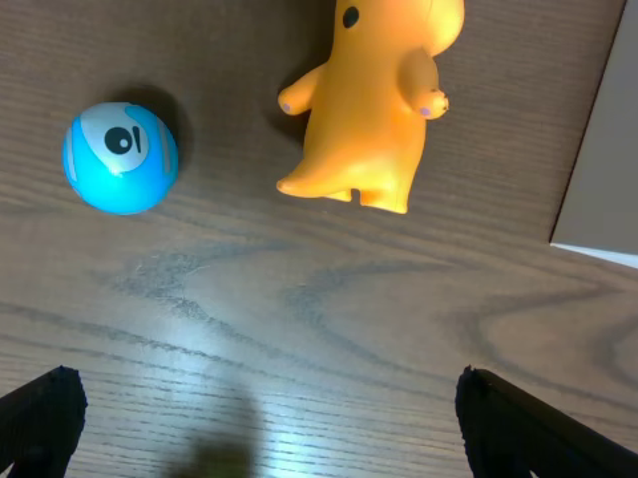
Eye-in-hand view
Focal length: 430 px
To grasp the blue ball at 120,148, what opening width is needed? (in mm) Format: JSON -> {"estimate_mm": 56}
Let me know the depth of the yellow toy at 371,94. (in mm) Format: JSON -> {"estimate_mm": 206}
